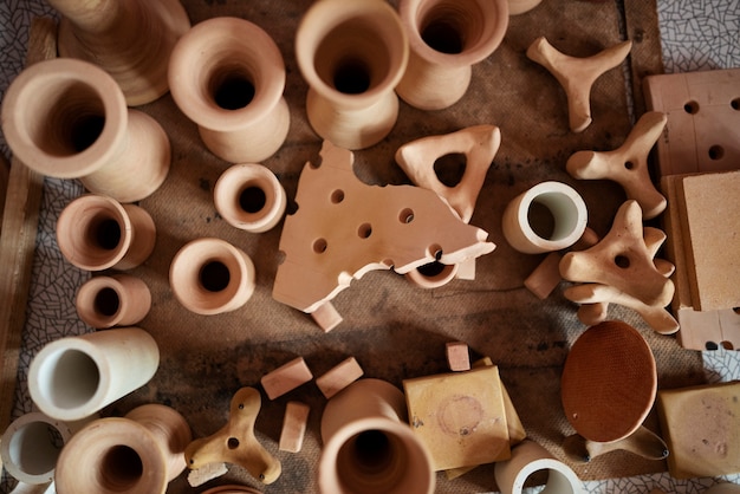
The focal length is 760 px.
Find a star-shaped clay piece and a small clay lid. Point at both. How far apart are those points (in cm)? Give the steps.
Star-shaped clay piece: at (627, 164), depth ≈ 54.3 cm
Small clay lid: at (609, 382), depth ≈ 50.7 cm
Gap in the image plane ≈ 15.1 cm
Depth gap = 54.3 - 50.7 = 3.6 cm
Straight-line distance = √(gap in the image plane² + depth gap²) = √(15.1² + 3.6²) = 15.5 cm
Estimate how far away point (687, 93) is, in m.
0.557
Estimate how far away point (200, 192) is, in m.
0.546
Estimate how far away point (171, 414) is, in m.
0.528
